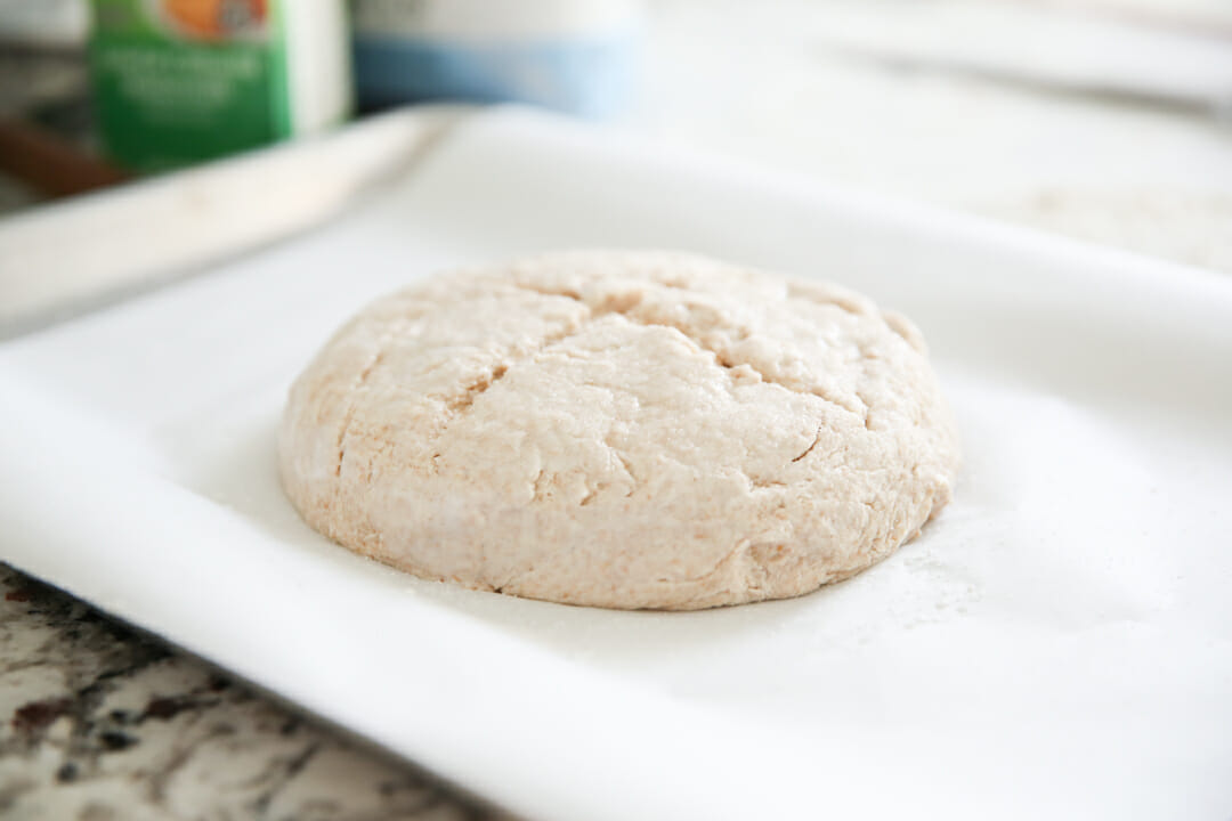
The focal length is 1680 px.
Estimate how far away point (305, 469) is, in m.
0.49
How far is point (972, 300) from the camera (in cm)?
58.1
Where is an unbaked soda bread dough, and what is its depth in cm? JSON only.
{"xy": [619, 433], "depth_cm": 46.8}
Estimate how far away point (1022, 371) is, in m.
0.56
